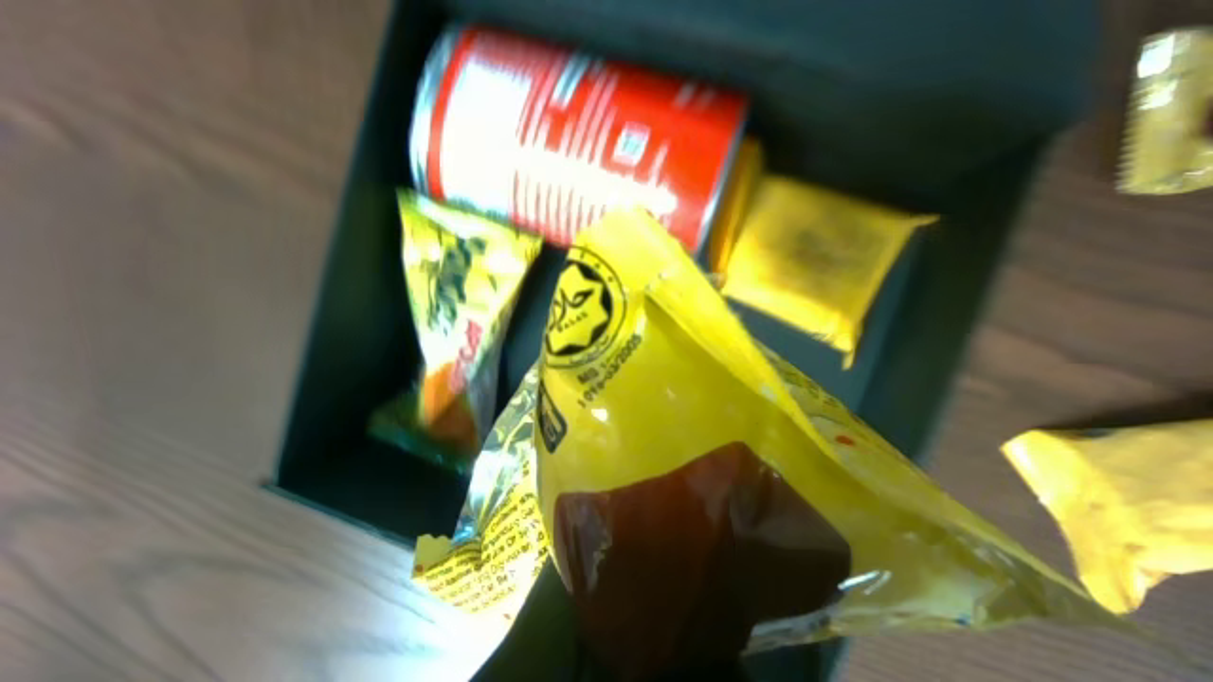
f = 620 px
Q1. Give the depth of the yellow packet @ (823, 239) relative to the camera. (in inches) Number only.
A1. 8.6

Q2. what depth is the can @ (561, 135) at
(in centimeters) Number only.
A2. 18.9

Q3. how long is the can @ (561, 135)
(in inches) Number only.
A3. 4.0

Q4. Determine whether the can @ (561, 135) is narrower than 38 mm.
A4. Nope.

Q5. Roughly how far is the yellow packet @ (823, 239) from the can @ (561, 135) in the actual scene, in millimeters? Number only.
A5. 99

